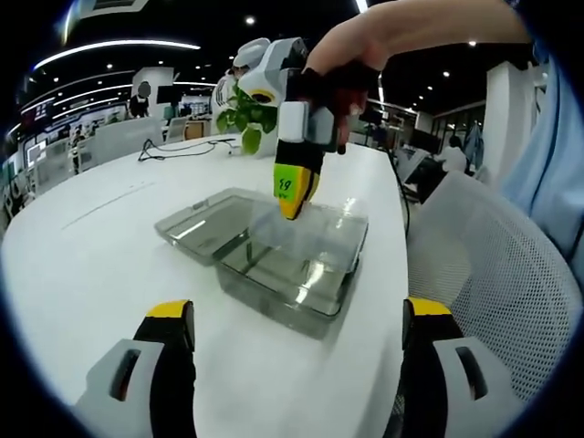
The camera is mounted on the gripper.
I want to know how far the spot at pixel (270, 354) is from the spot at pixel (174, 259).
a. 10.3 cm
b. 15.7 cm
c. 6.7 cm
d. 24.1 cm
b
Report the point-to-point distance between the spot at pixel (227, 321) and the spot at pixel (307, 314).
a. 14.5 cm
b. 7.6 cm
b
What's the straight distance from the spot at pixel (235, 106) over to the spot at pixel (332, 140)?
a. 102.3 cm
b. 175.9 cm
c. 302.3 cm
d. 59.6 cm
d
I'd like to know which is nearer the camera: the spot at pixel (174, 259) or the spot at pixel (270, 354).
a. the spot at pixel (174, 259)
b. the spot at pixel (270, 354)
b
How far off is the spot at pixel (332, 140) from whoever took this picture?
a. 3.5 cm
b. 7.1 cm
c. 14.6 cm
c
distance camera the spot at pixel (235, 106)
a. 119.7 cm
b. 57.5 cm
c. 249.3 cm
b
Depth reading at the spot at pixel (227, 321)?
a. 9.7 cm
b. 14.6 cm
b
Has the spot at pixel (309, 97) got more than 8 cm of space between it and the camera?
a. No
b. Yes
b
